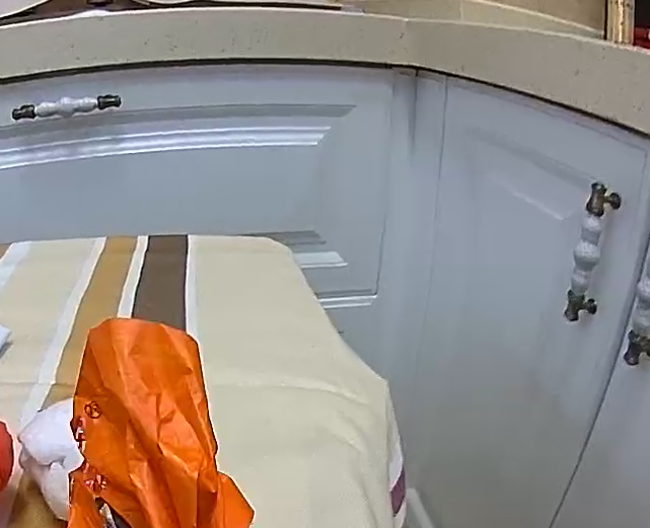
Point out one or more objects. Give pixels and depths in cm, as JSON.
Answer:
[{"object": "orange bag", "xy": [155, 475], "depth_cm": 9.7}]

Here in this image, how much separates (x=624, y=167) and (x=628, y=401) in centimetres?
18.3

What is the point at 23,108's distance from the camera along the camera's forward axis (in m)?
0.60

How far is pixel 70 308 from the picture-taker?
332mm

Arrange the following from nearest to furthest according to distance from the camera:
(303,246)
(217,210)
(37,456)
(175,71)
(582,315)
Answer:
(37,456)
(582,315)
(175,71)
(217,210)
(303,246)

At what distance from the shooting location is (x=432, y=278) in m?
0.78

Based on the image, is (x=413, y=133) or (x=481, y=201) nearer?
(x=481, y=201)

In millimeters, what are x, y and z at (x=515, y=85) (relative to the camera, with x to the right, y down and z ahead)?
(183, -173, 553)

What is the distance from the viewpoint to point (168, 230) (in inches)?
28.68

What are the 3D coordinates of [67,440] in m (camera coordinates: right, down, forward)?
(-0.078, 0.053, 0.173)

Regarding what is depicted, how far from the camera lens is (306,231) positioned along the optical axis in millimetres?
797

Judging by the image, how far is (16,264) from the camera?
39.8cm

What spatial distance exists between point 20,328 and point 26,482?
0.13 meters

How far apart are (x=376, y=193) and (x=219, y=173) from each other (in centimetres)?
20.6

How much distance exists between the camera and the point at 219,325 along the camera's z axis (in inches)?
12.69

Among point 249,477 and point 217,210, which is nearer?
point 249,477

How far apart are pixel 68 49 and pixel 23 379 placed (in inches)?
18.33

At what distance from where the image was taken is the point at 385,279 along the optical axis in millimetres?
856
